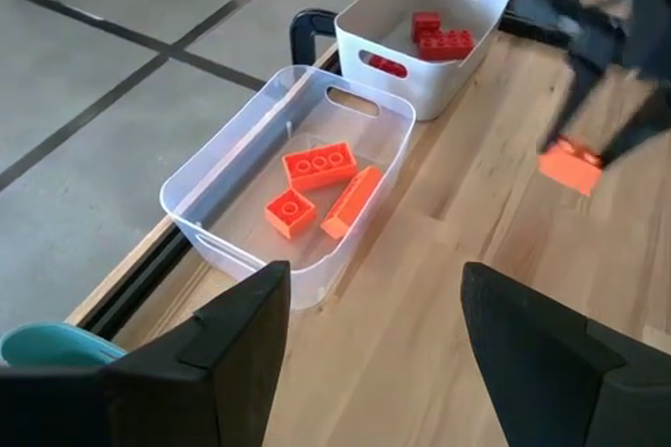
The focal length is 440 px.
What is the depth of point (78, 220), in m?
1.393
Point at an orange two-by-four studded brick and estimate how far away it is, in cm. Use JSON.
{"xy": [289, 211], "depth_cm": 39.1}
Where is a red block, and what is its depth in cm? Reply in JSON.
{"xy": [447, 46], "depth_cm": 53.3}
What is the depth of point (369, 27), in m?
0.525
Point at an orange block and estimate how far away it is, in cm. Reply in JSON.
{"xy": [349, 205], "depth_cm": 38.1}
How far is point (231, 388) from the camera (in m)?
0.062
